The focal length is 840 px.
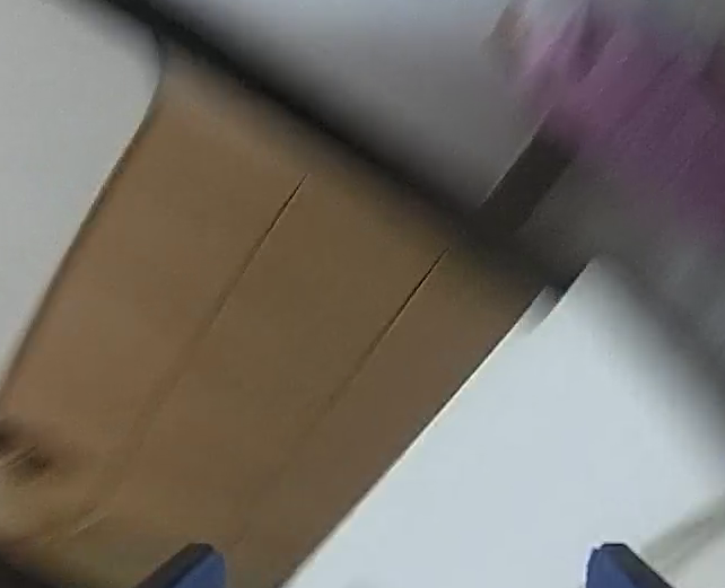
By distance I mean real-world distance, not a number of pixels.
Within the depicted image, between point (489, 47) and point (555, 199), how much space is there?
0.780 ft

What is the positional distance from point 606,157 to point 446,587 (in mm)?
584

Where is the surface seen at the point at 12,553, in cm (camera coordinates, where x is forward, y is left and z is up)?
(44.8, 20.7, -14.8)

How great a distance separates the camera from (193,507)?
0.833m

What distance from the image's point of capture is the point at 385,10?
1121mm

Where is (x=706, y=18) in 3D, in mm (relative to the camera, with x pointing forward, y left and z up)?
(674, -299, 249)

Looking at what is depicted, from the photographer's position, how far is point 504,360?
35.6cm

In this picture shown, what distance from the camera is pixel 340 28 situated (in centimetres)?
112.4

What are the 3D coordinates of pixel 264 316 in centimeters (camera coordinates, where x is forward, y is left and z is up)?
(76.4, 8.9, -2.0)

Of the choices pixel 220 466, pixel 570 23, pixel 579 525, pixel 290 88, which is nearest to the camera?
pixel 579 525

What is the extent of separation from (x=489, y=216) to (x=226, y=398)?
0.490m

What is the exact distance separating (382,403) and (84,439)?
29.5 cm

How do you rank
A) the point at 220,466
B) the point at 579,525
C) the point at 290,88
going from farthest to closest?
the point at 220,466 → the point at 290,88 → the point at 579,525

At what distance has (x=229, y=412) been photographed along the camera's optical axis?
796 mm

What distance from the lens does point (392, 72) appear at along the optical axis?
45.68 inches

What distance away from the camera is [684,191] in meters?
0.824

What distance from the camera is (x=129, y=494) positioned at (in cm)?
81.2

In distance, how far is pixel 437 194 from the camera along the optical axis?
1.143 ft

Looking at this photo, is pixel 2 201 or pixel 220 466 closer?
pixel 2 201

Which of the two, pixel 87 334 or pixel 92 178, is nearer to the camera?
pixel 92 178

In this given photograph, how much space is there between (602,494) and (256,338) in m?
0.538

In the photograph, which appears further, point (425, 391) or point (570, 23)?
point (425, 391)

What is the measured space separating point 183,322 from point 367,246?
0.588 ft
